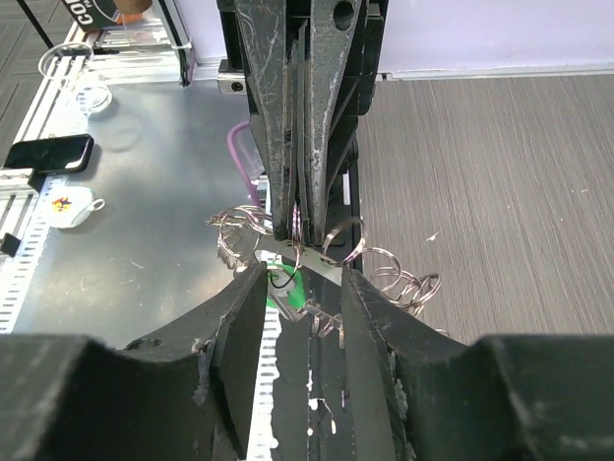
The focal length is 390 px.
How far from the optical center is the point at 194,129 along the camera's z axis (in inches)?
25.87

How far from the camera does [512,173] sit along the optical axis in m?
0.585

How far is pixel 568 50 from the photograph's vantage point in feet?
2.348

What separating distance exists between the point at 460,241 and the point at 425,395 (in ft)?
1.716

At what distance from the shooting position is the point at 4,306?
527 millimetres

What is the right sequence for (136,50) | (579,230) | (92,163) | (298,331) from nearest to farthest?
1. (298,331)
2. (579,230)
3. (92,163)
4. (136,50)

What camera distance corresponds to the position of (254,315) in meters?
0.115

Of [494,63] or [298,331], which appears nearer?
[298,331]

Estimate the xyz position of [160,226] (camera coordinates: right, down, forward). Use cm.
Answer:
(-21.7, -0.7, 57.2)

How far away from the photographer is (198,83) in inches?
27.93

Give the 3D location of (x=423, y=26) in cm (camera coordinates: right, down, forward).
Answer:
(20.5, -35.9, 66.9)

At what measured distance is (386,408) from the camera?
0.205ft

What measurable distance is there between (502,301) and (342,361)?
0.219 meters

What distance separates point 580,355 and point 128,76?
84.4cm

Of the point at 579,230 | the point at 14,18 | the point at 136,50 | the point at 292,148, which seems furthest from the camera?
the point at 14,18

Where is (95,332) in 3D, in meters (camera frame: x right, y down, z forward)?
(-0.276, 0.133, 0.502)

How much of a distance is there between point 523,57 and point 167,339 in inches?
33.42

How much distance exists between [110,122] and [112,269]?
0.288 metres

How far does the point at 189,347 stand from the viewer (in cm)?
7.2

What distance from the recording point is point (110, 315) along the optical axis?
51.2 centimetres

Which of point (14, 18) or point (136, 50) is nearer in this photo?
point (136, 50)

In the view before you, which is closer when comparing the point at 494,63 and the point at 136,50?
the point at 494,63

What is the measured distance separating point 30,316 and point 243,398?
55.7 cm
